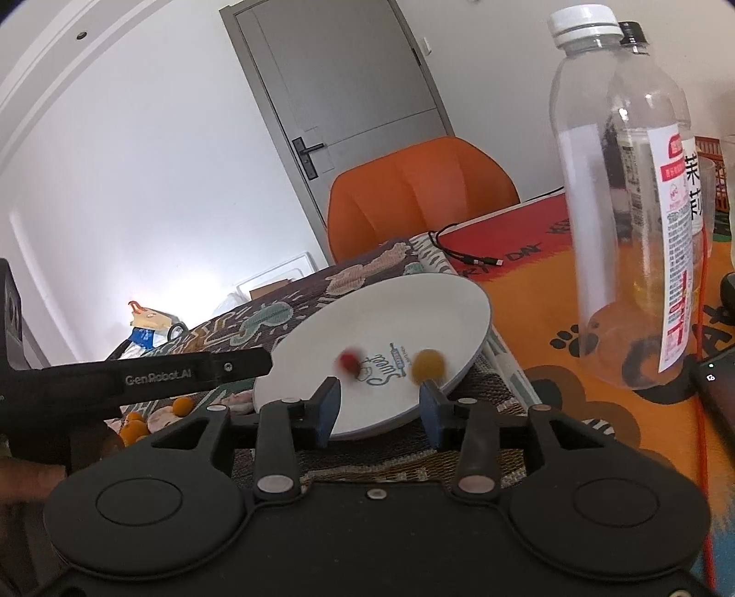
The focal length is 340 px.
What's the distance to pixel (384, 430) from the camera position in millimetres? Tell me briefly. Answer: 196 millimeters from the camera.
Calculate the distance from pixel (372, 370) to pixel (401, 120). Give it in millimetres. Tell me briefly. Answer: Roughly 1656 millimeters in a straight line.
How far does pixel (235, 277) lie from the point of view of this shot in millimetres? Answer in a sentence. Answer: Pixel (235, 277) sits about 1851 millimeters away.
